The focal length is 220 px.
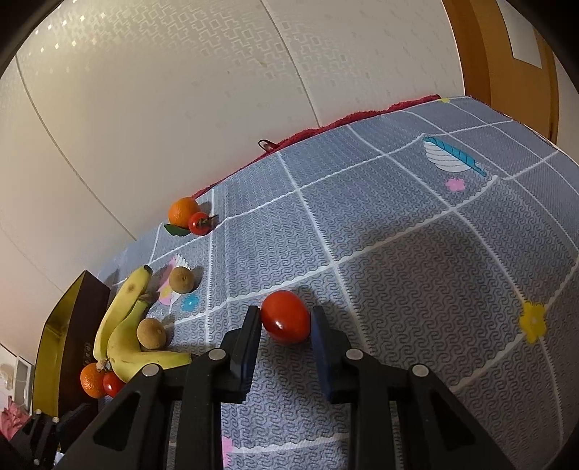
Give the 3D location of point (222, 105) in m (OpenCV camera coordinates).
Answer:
(-0.088, -0.209, 0.258)

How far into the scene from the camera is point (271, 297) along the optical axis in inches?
4.84

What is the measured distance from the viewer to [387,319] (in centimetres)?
11.3

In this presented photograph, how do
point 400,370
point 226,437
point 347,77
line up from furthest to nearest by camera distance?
point 347,77 > point 226,437 > point 400,370

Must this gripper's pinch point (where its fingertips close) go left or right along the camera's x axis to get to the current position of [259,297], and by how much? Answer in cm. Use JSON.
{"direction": "left", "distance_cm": 1.9}

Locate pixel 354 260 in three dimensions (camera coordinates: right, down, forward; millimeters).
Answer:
(48, 6, 147)

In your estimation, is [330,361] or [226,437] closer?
[330,361]

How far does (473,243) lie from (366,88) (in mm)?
301

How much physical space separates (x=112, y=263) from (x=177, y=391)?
396 mm

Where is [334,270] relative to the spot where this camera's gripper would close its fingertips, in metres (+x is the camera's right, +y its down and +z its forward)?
(0.033, -0.024, 0.020)

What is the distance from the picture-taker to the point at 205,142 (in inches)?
11.46

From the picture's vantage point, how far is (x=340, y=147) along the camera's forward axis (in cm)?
24.9

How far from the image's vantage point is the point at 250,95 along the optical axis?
0.840ft

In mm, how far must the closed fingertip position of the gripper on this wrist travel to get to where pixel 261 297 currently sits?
34

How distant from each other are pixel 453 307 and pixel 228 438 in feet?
0.51

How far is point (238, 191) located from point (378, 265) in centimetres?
19.7

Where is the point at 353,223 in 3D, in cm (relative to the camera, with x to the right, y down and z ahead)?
(5.4, -2.3, 16.8)

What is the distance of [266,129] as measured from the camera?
29.8cm

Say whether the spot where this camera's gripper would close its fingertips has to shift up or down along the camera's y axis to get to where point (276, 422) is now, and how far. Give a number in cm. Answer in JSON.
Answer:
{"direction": "down", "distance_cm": 5.8}

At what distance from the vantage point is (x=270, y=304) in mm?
120

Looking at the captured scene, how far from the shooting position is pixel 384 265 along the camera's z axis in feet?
0.44

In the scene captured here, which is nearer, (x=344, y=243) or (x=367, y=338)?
(x=367, y=338)

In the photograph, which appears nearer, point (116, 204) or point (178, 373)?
point (178, 373)

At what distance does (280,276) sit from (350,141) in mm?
201

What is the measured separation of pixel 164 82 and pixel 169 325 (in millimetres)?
312

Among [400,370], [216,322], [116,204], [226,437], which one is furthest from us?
[116,204]

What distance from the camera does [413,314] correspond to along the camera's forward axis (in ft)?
0.35
